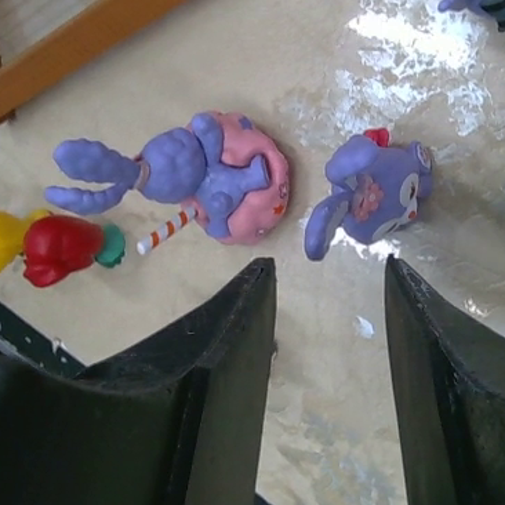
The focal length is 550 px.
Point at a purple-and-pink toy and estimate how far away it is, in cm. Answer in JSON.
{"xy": [215, 167], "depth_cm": 23.4}
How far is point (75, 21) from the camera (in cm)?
26.9
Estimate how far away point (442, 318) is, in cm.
9.8
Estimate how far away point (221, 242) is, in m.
0.26
